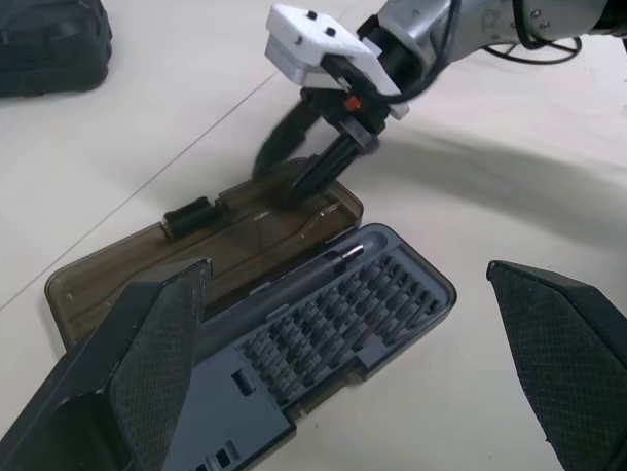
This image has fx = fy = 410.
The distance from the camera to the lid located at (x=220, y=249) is 0.27 metres.
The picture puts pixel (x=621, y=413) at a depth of 0.06 metres.
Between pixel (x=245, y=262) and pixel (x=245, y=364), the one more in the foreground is pixel (x=245, y=364).
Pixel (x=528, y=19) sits 0.25 metres from the camera.
